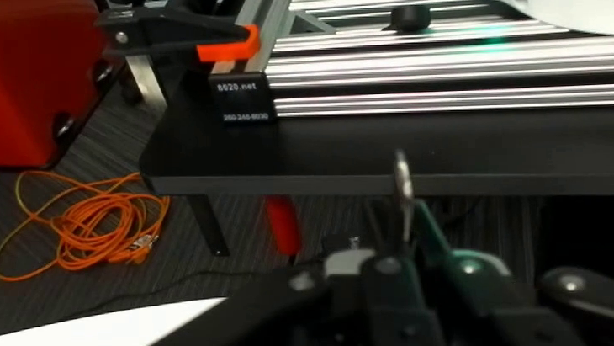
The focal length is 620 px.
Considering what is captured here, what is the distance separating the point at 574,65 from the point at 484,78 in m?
0.047

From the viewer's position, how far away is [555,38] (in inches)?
14.10

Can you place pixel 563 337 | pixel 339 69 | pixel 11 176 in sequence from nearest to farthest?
pixel 563 337, pixel 339 69, pixel 11 176

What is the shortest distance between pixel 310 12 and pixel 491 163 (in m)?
0.173

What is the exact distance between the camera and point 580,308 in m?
0.116

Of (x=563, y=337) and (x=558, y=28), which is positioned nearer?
(x=563, y=337)

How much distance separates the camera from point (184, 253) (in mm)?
1474

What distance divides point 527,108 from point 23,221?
62.43 inches

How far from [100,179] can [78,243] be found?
25.7cm

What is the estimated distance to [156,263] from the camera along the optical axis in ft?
4.798

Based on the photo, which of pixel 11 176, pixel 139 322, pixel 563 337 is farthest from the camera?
pixel 11 176

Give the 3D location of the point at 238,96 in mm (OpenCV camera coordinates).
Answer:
(-44, -49, 395)

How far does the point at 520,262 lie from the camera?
1318 mm

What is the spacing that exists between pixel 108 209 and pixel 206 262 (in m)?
0.369

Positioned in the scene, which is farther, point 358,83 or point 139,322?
point 139,322

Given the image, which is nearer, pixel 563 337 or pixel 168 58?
pixel 563 337

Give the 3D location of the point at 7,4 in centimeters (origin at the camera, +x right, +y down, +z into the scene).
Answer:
(-81.0, -45.6, 163.3)

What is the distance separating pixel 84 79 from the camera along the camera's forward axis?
196.5 cm

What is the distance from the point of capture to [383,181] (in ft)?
1.158

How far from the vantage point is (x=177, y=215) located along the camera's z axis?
5.149ft

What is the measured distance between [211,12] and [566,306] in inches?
17.47

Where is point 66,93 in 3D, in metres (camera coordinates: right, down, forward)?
(-0.747, -0.246, 1.884)

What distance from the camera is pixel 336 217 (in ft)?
4.950
